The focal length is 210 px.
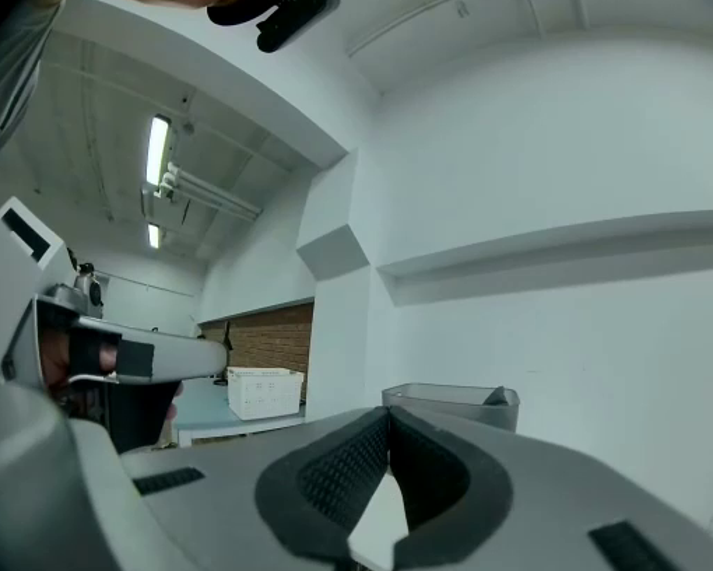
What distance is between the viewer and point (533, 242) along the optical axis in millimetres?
567

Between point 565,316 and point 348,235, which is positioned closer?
point 565,316

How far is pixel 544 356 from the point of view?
50.6cm

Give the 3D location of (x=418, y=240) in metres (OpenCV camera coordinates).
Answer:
(0.242, -0.183, 0.808)

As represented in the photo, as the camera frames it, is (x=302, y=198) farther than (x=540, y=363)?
Yes

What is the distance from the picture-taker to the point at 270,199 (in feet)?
8.415

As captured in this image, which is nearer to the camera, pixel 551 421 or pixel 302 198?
pixel 551 421

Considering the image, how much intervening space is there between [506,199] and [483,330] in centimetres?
48.1

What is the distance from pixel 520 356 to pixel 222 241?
4774mm

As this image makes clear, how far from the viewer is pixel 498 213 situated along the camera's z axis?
1.978ft

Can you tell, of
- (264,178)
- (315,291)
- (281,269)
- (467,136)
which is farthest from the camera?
(264,178)

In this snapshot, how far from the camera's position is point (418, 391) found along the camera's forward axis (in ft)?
2.102

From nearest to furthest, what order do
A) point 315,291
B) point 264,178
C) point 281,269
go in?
point 315,291
point 281,269
point 264,178

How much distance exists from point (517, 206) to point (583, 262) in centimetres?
31.1

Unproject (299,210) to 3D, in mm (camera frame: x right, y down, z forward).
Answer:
(-491, -640, 1791)

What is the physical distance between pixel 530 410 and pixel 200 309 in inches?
223.16

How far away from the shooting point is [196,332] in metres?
4.479

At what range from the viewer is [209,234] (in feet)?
12.170

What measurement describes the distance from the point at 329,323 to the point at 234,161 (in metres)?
2.520

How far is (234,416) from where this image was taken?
0.808 m

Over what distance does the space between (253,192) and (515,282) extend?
3.188 metres

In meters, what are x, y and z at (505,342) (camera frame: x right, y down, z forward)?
(0.520, 0.194, 0.613)

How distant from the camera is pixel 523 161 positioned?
57.4cm
